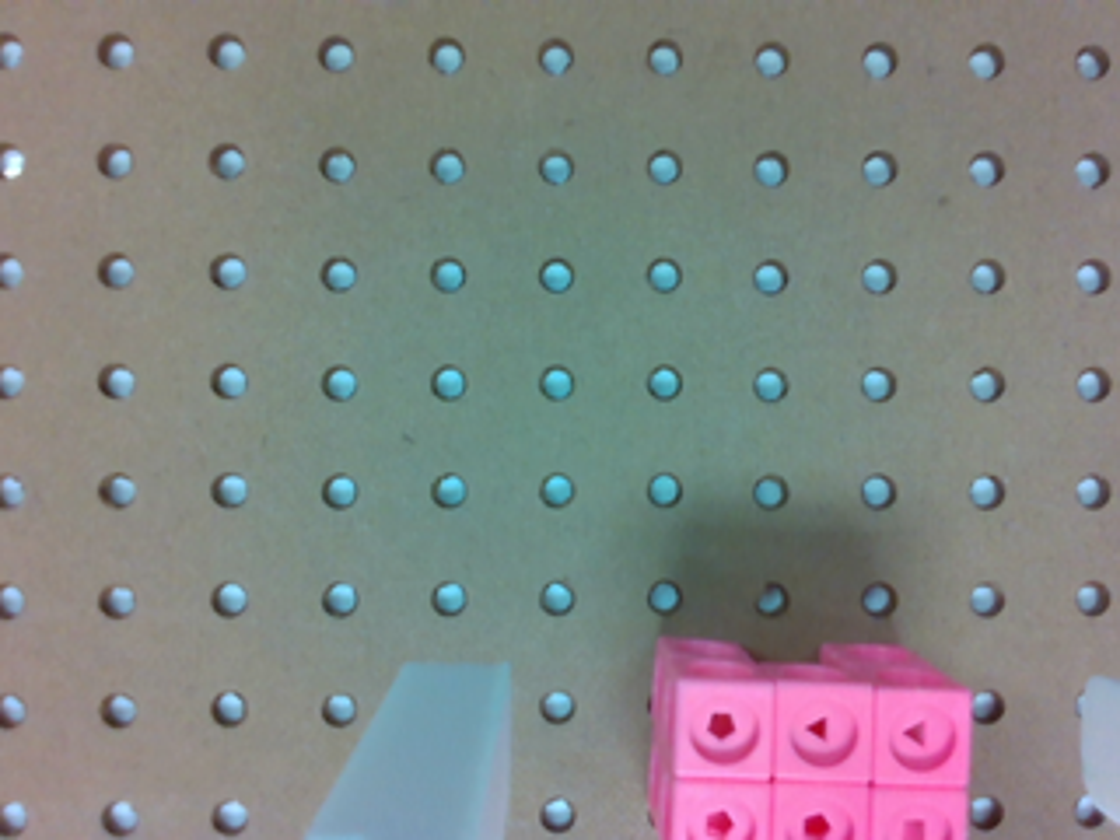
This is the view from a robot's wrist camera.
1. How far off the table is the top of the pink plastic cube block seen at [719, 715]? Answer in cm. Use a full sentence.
The top of the pink plastic cube block seen at [719, 715] is 4.0cm above the table.
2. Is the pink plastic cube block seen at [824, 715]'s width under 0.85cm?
no
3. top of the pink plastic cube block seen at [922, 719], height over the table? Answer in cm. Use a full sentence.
Measured up from the table, the highest point of the pink plastic cube block seen at [922, 719] is at 4.0cm.
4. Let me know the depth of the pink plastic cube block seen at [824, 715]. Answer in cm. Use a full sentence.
Looking through the camera, the pink plastic cube block seen at [824, 715] is about 21.5cm away.
